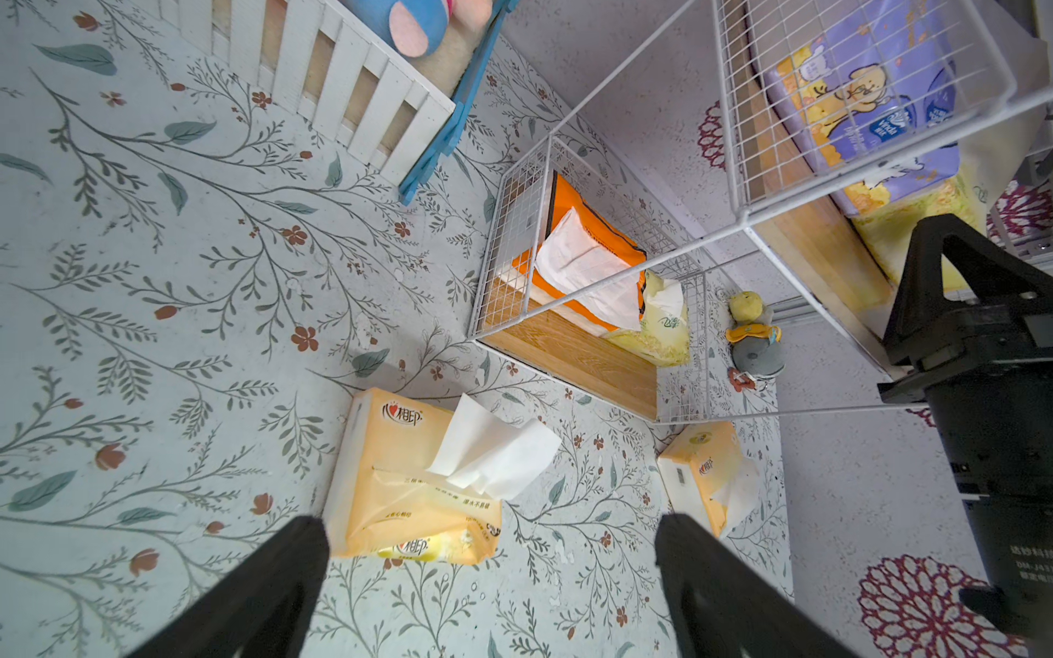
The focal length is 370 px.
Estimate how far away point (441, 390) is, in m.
0.324
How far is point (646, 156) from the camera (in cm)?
62.4
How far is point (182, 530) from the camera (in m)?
0.213
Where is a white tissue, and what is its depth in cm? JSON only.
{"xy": [491, 458], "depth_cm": 24.4}
